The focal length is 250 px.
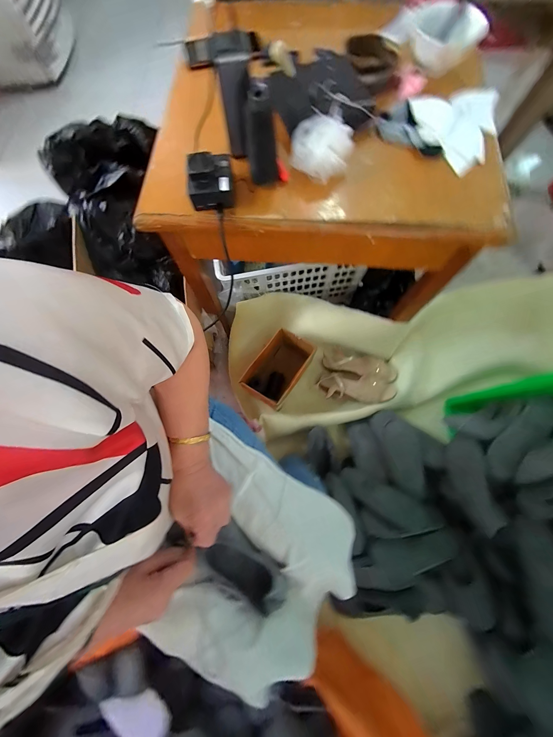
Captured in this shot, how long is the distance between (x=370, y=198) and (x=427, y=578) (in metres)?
0.98

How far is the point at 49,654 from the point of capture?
0.21m

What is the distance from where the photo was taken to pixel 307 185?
437mm

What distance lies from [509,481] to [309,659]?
60.4cm

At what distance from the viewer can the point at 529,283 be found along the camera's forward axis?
3.266 feet

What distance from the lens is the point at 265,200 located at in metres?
0.43

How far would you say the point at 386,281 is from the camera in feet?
2.94

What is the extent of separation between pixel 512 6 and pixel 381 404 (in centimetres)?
106.4

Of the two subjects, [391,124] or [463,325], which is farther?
[463,325]

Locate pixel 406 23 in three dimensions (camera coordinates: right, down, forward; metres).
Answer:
(0.272, -0.726, 0.534)

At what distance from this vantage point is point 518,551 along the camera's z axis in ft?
2.20

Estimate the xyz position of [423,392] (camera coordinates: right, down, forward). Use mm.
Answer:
(507, 84, 873)

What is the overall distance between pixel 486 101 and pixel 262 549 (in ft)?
2.96

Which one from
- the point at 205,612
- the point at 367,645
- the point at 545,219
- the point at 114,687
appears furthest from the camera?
the point at 545,219

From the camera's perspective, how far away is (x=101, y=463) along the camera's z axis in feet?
0.59

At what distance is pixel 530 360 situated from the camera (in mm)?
954

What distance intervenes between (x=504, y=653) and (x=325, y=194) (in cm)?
124.2

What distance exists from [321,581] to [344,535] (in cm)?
8.9

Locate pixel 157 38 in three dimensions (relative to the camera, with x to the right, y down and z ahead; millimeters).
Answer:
(-627, -1738, 1337)

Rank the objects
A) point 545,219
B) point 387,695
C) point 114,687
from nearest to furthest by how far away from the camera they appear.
point 114,687, point 387,695, point 545,219

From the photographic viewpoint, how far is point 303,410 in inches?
36.11

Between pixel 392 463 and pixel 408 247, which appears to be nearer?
pixel 408 247
